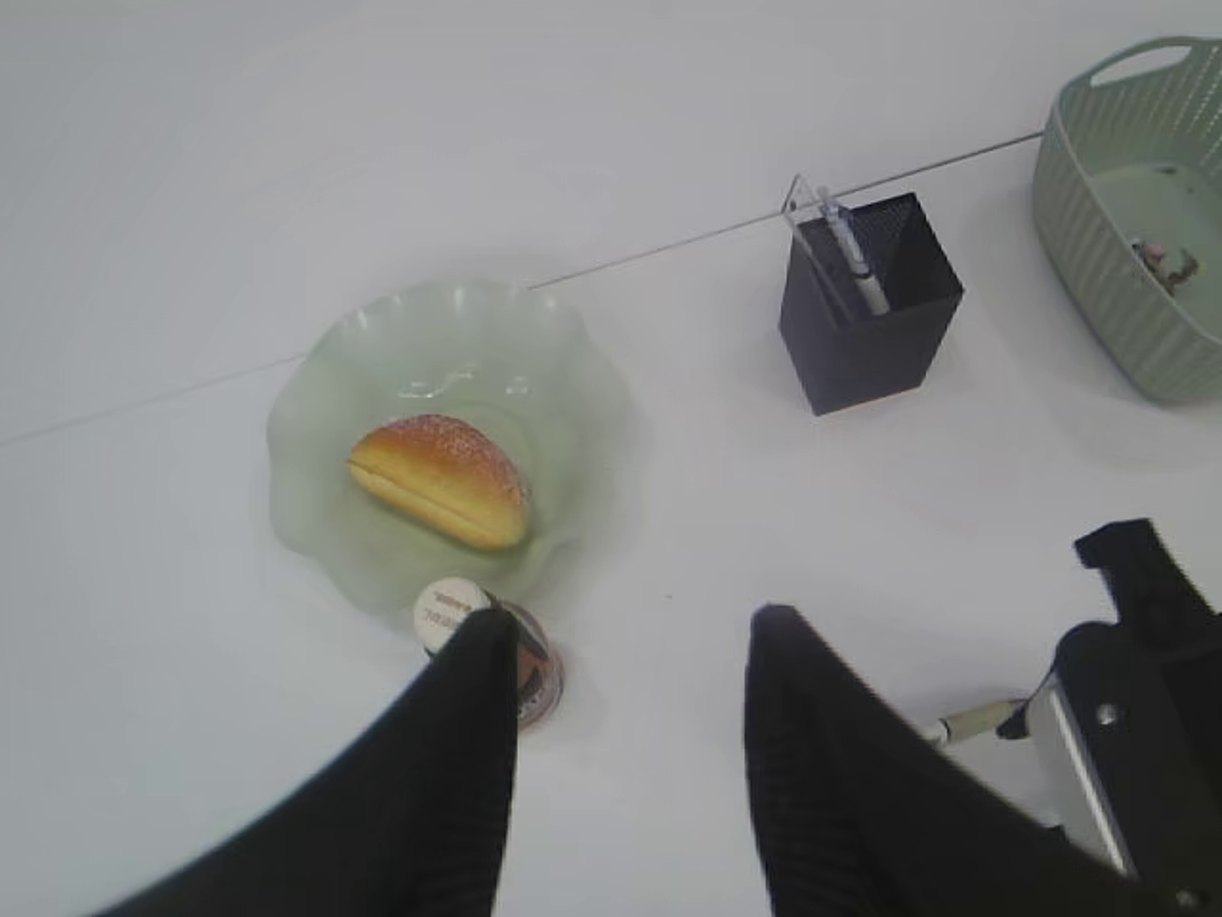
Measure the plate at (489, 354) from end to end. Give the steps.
Physical size ~ 21.3 cm
Opposite edges: (329, 574), (565, 306)
Apparent size = sqrt((565 - 329)**2 + (574 - 306)**2) = 357 px
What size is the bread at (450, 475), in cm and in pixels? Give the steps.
Physical size ~ 10.4 cm
Opposite edges: (372, 433), (528, 518)
Apparent size = sqrt((528 - 372)**2 + (518 - 433)**2) = 178 px
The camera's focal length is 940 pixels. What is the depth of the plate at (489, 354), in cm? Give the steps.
Distance from the camera = focal length * physical size / apparent size = 940 * 21.3 / 357 = 56.1 cm
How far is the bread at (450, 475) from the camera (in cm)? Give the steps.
Distance from the camera = focal length * physical size / apparent size = 940 * 10.4 / 178 = 54.9 cm
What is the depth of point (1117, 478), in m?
0.564
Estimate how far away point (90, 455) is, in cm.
63.2
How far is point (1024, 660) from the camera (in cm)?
52.4
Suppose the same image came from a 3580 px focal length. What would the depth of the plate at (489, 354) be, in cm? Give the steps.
Distance from the camera = focal length * physical size / apparent size = 3580 * 21.3 / 357 = 213.6 cm
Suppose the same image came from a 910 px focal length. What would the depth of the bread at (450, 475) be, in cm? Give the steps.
Distance from the camera = focal length * physical size / apparent size = 910 * 10.4 / 178 = 53.2 cm
